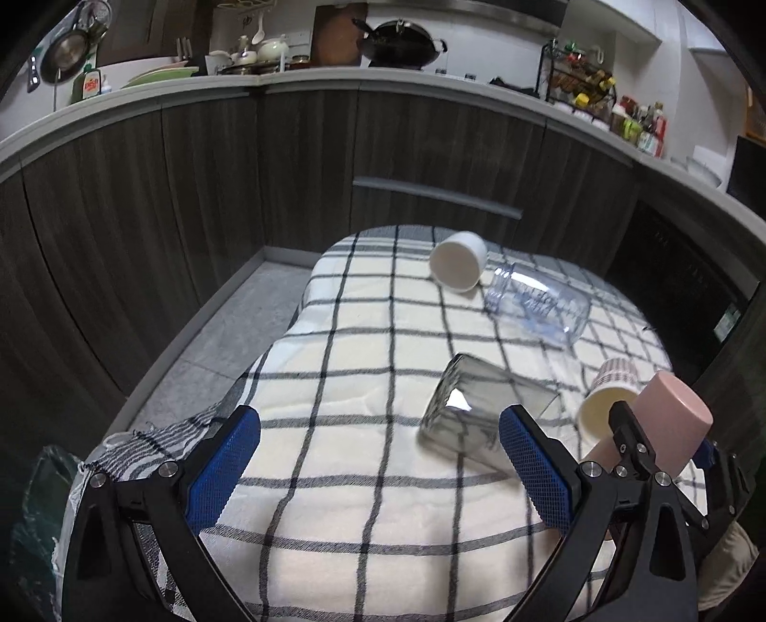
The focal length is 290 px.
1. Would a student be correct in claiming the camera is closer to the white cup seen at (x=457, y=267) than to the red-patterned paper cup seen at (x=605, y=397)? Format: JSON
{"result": "no"}
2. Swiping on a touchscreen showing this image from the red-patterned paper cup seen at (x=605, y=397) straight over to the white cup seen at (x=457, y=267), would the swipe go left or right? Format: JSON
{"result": "left"}
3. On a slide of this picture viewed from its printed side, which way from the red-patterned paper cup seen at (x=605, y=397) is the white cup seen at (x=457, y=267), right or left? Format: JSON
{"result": "left"}
